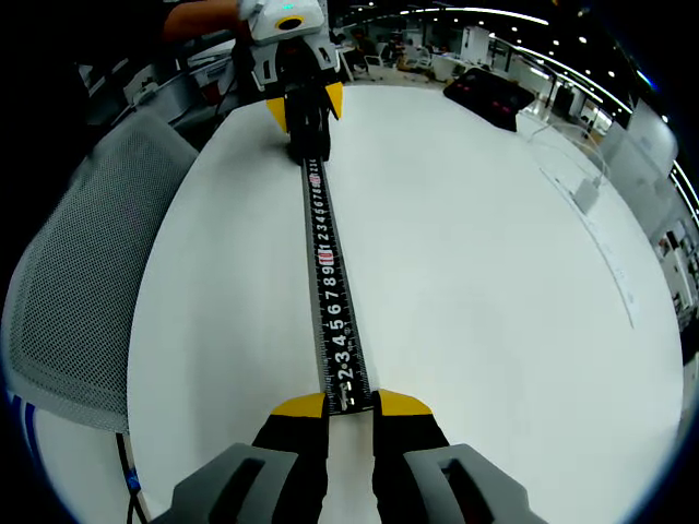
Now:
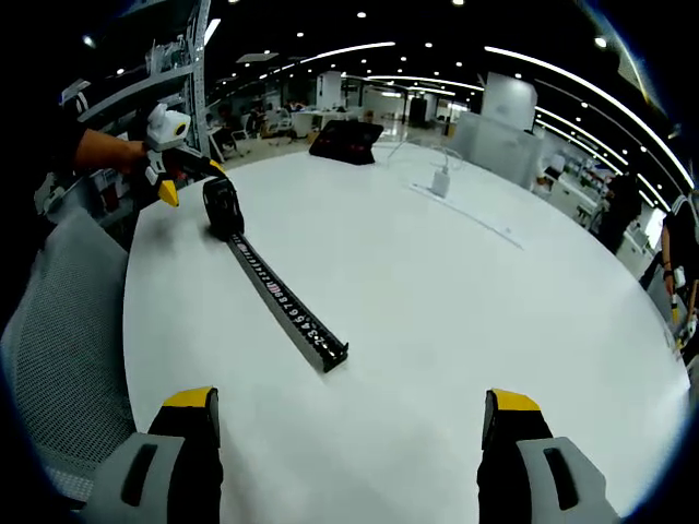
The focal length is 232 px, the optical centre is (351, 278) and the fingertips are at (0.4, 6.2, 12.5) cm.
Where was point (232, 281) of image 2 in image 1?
[287, 218]
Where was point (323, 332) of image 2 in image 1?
[357, 363]
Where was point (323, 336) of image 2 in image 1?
[354, 370]
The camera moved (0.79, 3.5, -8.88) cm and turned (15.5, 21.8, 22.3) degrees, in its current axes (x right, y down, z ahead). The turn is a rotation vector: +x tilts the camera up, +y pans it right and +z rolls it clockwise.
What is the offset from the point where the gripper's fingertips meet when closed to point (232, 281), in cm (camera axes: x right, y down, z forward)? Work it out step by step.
In image 1: (287, 218)
Lens distortion: too large to triangulate
Depth ≈ 24.8 cm
Right of the camera ≈ -14.1 cm
Down from the camera ≈ 0.3 cm
Offset = (right, down, depth) − fingertips = (-14.1, 0.3, 24.8) − (0.4, 6.2, 12.5) = (-14.5, -5.9, 12.3) cm
Is that point where the fingertips would close? no
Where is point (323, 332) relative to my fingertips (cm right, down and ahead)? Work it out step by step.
In image 1: (357, 363)
Lens distortion: small
Without the rotation = (357, 363) rotated by (-15.5, -21.8, -22.3) degrees = (314, 456)
Shift in y = 456 − 332 = 124 px
Pixels from centre = 456 − 278 = 178 px
Depth = (focal length × move down − pixels from centre × move ahead) ÷ shift = (232 × 3.5 − 178 × (-8.88)) ÷ 124 = (812 − (-1580.64)) ÷ 124 = 2392.64 ÷ 124 = 19.3 cm
Right of the camera = (x − centre x) × depth ÷ focal length = (323 − 351) × 19.3 ÷ 232 = -2.3 cm
Down from the camera = (y − centre y) × depth ÷ focal length = (332 − 278) × 19.3 ÷ 232 = 4.5 cm
Offset = (right, down, depth) − fingertips = (-2.3, 4.5, 19.3) − (0.4, 6.2, 12.5) = (-2.7, -1.7, 6.8) cm
Is that point where the fingertips would close? no
